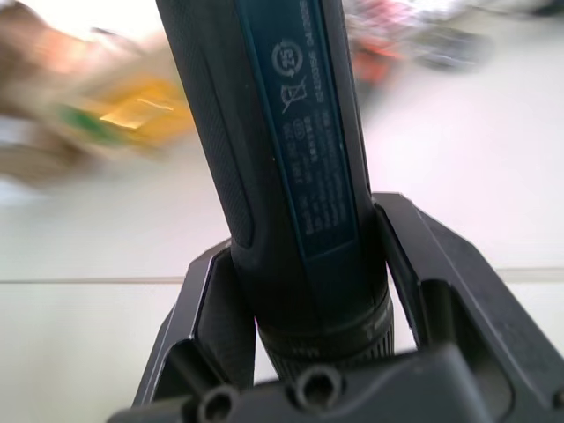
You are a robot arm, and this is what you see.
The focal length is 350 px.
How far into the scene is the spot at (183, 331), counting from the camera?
6.1 cm
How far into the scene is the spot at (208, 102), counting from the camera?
6.1 cm
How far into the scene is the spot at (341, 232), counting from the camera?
6.9 cm
